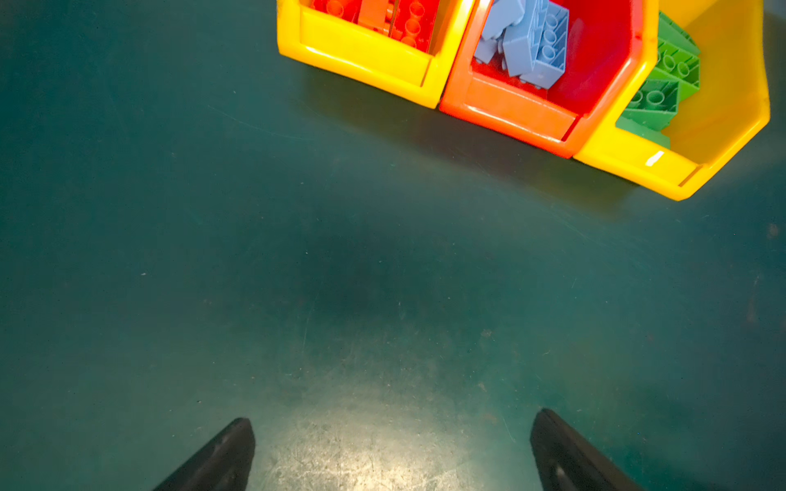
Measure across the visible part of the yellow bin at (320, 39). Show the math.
Actual size ≈ 12.1 cm
Opposite edges: (281, 54), (456, 54)
Size in the image = 456 - 281 = 175 px
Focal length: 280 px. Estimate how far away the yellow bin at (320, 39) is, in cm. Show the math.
Depth = focal length × actual size / size in the image = 280 × 12.1 / 175 = 19.4 cm
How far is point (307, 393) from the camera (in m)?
0.190
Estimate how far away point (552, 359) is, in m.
0.233
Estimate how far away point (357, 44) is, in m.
0.188
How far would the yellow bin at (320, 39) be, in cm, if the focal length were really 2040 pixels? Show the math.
Depth = focal length × actual size / size in the image = 2040 × 12.1 / 175 = 141.1 cm
